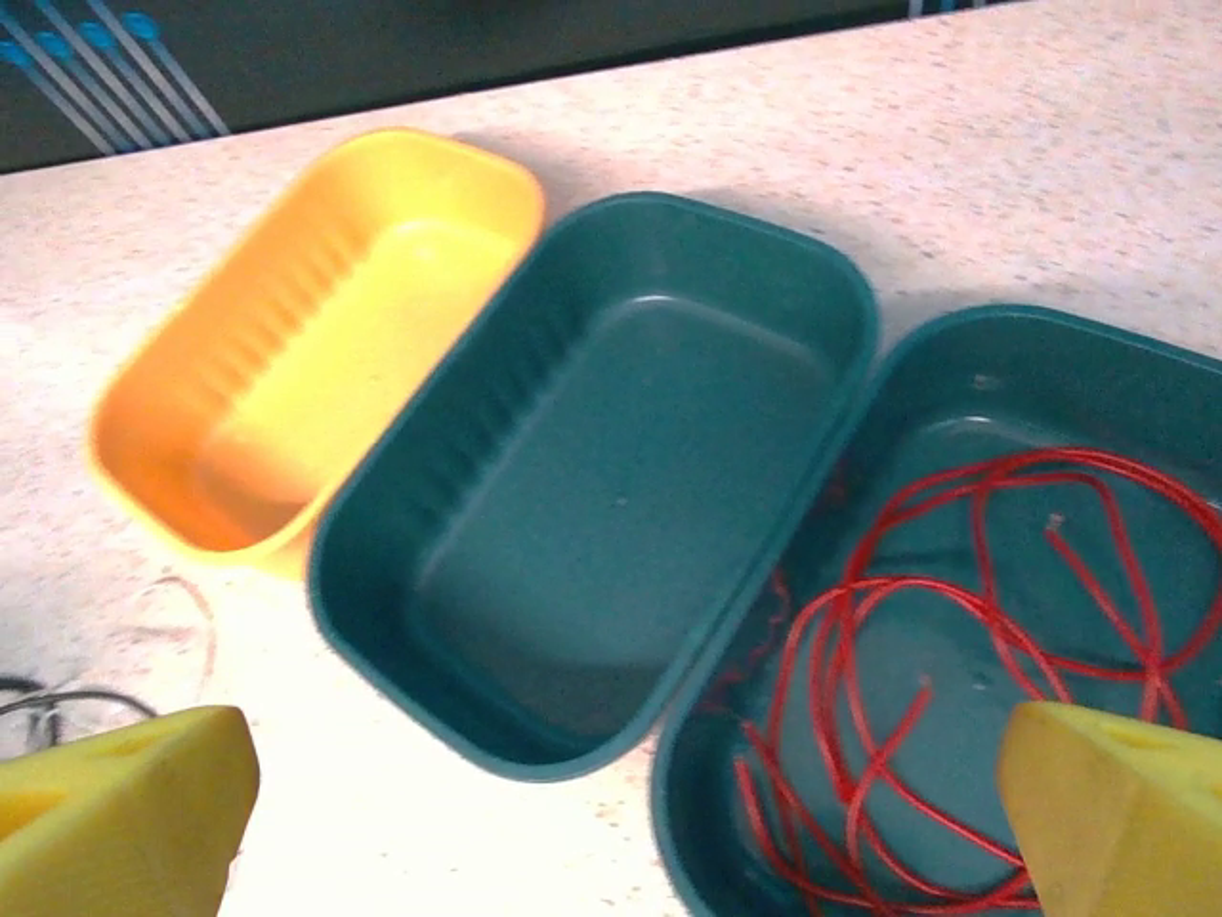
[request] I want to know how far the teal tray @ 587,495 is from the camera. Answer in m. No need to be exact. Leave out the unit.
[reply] 0.36
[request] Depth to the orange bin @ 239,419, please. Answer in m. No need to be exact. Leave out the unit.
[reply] 0.43
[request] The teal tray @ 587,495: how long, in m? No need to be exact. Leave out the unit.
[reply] 0.24
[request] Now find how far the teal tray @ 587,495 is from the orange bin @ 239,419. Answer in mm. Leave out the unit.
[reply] 217
